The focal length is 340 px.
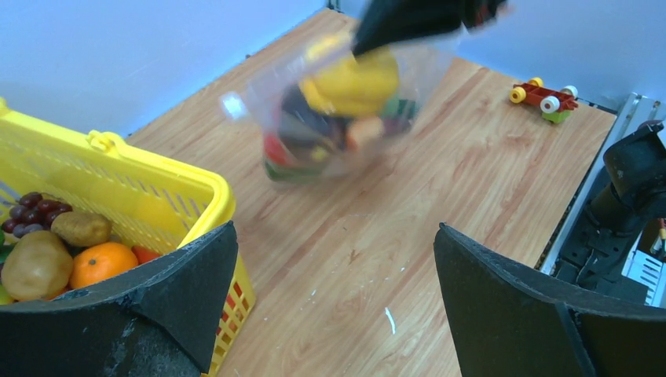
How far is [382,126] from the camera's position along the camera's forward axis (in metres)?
0.313

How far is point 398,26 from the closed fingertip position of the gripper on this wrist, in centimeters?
16.3

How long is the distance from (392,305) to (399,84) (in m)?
0.285

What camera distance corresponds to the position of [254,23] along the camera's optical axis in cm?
78.3

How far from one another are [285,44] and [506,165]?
1.861 feet

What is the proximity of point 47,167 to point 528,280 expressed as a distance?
50.3cm

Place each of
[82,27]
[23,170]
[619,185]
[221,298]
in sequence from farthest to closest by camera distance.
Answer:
[82,27] > [23,170] > [619,185] > [221,298]

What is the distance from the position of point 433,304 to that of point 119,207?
1.321ft

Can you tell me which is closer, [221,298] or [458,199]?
[221,298]

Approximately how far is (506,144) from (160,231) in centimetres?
54.8

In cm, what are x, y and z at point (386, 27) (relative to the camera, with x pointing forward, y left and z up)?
(23.3, -3.2, 11.3)

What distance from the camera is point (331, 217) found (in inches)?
20.59

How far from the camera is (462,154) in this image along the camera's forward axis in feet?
1.898

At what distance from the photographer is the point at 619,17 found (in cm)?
57.6

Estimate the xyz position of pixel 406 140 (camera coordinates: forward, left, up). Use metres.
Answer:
(0.606, -0.120, 0.092)

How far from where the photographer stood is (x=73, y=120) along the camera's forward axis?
59.2 cm

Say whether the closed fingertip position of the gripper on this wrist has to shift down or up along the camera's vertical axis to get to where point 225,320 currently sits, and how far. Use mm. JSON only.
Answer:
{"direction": "down", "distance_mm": 122}

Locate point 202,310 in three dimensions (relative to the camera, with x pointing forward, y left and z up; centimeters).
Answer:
(10.9, 4.4, -3.8)

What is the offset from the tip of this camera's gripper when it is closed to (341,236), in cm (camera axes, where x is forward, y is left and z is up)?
(35.4, -0.5, -4.8)

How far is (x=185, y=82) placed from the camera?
0.720m

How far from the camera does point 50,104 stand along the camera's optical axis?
0.556 m

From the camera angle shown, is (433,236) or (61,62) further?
(61,62)

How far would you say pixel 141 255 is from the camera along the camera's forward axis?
469mm

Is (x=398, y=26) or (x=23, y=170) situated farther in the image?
(x=23, y=170)

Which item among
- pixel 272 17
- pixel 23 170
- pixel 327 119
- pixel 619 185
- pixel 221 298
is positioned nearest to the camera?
pixel 221 298

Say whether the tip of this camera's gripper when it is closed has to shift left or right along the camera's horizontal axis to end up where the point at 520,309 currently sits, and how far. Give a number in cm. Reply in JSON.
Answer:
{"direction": "right", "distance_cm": 4.5}

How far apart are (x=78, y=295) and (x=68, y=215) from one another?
461 millimetres
